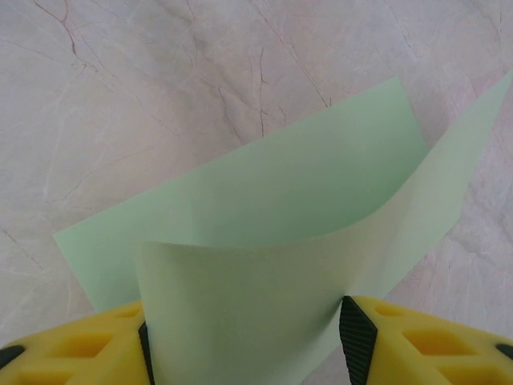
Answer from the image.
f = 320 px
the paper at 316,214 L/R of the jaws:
Right
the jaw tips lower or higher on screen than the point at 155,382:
Higher
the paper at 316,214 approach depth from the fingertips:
0.062 m
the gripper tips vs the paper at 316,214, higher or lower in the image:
Lower
